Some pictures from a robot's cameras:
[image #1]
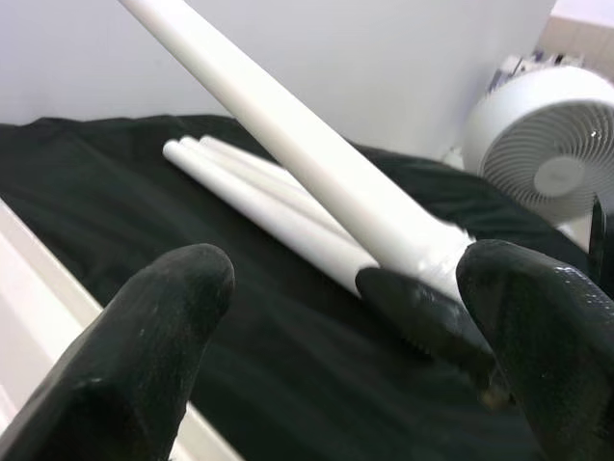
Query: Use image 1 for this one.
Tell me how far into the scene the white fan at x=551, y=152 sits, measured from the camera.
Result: approx. 0.651 metres
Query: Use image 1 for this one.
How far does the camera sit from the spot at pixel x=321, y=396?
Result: approx. 0.215 metres
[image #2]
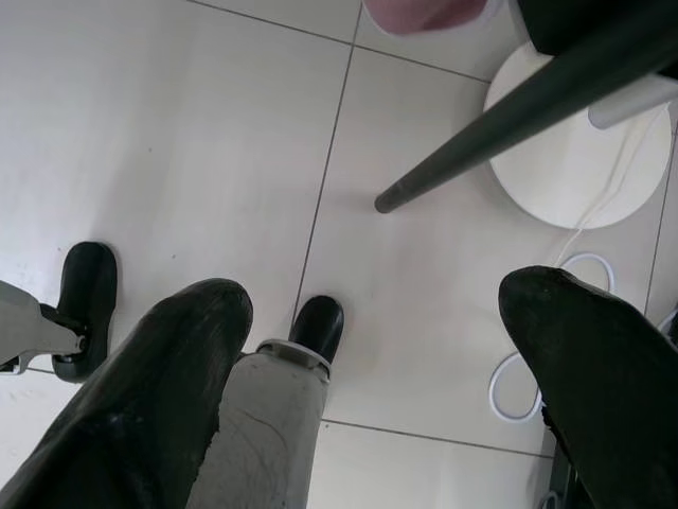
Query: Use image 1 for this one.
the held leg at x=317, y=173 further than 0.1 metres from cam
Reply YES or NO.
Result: YES
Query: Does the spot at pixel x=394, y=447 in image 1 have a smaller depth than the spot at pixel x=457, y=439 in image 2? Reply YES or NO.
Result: YES
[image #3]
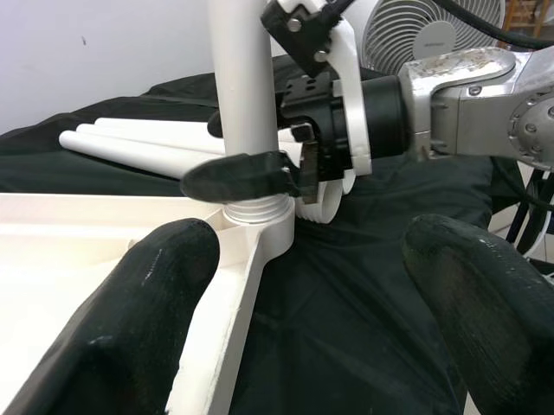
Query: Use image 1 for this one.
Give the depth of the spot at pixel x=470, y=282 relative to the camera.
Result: approx. 0.093 metres
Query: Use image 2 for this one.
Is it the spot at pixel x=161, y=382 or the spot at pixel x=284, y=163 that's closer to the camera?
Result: the spot at pixel x=161, y=382
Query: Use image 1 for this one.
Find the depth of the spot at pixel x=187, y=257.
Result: approx. 0.085 metres
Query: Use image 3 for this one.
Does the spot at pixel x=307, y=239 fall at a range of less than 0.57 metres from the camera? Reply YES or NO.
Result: YES
